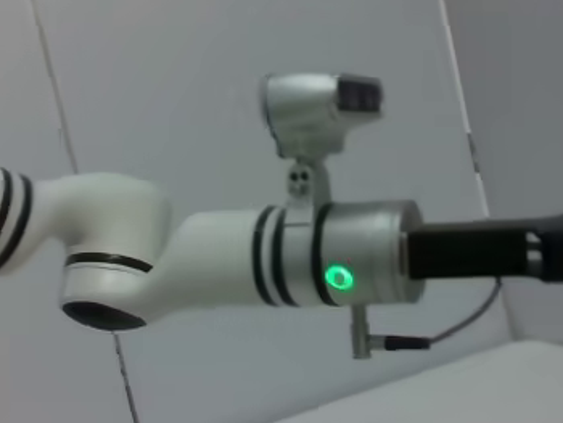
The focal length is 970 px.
Compared with the surface at (x=423, y=126), is the surface at (x=539, y=388) farther from the camera?
A) No B) Yes
A)
Give the depth of the surface at (x=129, y=351) relative to the camera.
A) 89.7 centimeters B) 191.0 centimeters
A)
i need the depth for the surface at (x=224, y=190)
A) 156.7 centimeters B) 54.9 centimeters C) 92.7 centimeters
C)
does the surface at (x=123, y=409) sit further than 40 centimeters away from the lens
A) Yes B) No
A)
